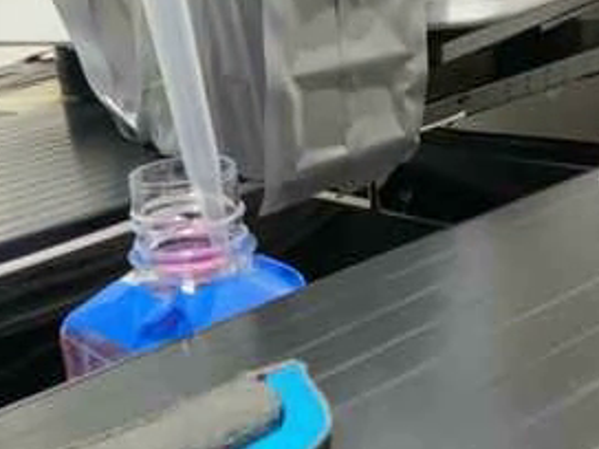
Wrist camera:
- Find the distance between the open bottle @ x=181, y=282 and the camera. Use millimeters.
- It's 297 mm away.
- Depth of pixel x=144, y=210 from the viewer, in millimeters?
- The depth is 304 mm.
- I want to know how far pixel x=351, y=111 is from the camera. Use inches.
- Looks like 16.3 in.
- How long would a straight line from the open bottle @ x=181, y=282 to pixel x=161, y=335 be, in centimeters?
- That's roughly 2.5 cm.
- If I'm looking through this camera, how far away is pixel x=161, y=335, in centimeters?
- Its depth is about 27.7 cm.
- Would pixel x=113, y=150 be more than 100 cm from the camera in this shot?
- no
